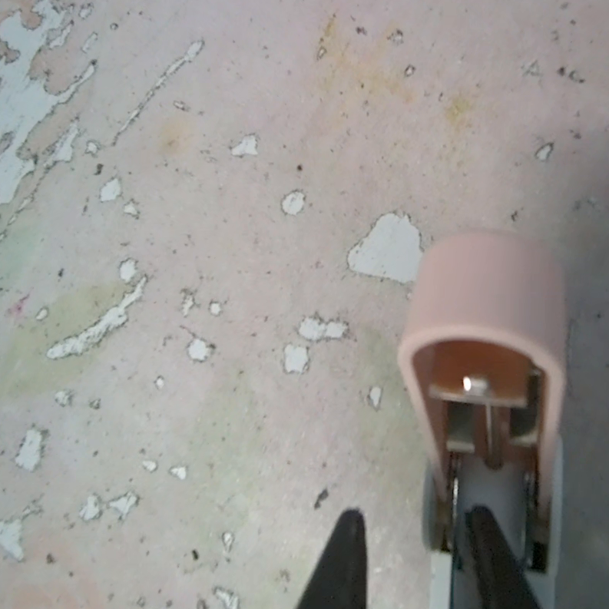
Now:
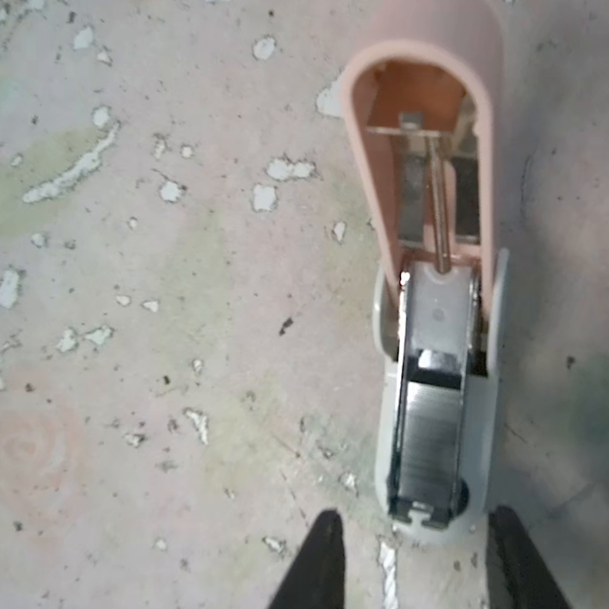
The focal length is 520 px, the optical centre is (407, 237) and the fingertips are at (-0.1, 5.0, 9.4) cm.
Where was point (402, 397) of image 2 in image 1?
[452, 594]
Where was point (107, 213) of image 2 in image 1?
[134, 371]
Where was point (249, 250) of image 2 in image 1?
[280, 415]
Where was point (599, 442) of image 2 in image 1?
out of view
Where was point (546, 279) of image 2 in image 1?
[598, 455]
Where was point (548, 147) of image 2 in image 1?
[593, 311]
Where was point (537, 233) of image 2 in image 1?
[586, 403]
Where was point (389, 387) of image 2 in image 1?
[437, 580]
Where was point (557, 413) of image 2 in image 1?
out of view
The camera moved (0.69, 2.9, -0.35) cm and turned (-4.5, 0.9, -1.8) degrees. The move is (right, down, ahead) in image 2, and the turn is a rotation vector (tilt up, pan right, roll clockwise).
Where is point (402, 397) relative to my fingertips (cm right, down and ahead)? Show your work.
Match in image 1: (452, 594)
Lens distortion: small
Corrected for the turn = (452, 594) rotated by (4.5, -0.9, 1.8) degrees = (432, 538)
Parallax in y = 538 - 397 = 141 px
Pixels from centre = 538 - 237 = 301 px
Depth = (focal length * move down - pixels from centre * move ahead) / parallax = (520 * 2.9 - 301 * (-0.35)) / 141 = (1508 - (-105.35)) / 141 = 1613.35 / 141 = 11.4 cm
Right of the camera ≈ -0.1 cm
Down from the camera ≈ 3.3 cm
Offset = (right, down, depth) - fingertips = (-0.1, 3.3, 11.4) - (-0.1, 5.0, 9.4) = (0.0, -1.7, 2.0) cm
Would the fingertips close on that exact spot? no
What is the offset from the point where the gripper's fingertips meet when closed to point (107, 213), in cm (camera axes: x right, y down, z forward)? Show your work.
Match in image 1: (134, 371)
Lens distortion: small, but non-square pixels can throw off triangulation
Depth by eye ≈ 15.7 cm
Right of the camera = (x - centre x) * depth / focal length = (107 - 407) * 15.7 / 520 = -9.1 cm
Down from the camera = (y - centre y) * depth / focal length = (213 - 237) * 15.7 / 520 = -0.7 cm
Offset = (right, down, depth) - fingertips = (-9.1, -0.7, 15.7) - (-0.1, 5.0, 9.4) = (-9.0, -5.7, 6.3) cm
Would the fingertips close on that exact spot? no
